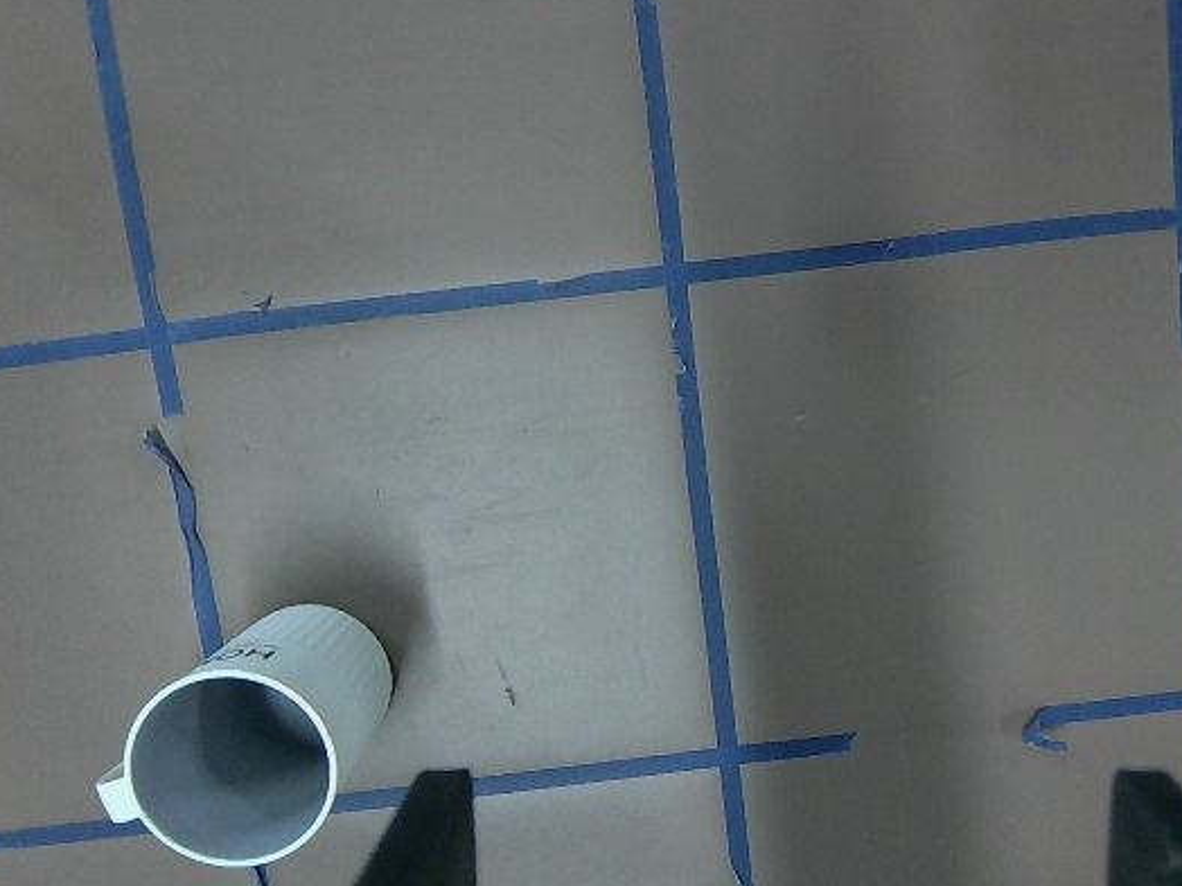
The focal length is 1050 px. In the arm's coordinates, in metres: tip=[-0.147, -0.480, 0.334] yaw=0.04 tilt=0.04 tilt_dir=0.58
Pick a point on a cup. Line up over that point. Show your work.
Cup: pixel (242, 749)
Going straight down, the gripper lands at: (710, 478)
Gap right in the image ≈ -0.218 m
Gap up in the image ≈ -0.117 m
Image right, in the arm's axes = (cos(yaw), sin(yaw)) = (cos(0.04), sin(0.04)) = (0.999, 0.040)
Image up, in the arm's axes = (-sin(yaw), cos(yaw)) = (-0.040, 0.999)
Move = gap right × image right + gap up × image up = -0.218 × (0.999, 0.040) + (-0.117) × (-0.040, 0.999) = (-0.213, -0.126) m
Target = tip + move = (-0.147, -0.480) + (-0.213, -0.126) = (-0.360, -0.606) m
Length of the move = √((-0.213)² + (-0.126)²) = 0.247 m
Lined up to begin with (within 0.02 m)? 0.247 ≥ 0.02, so no
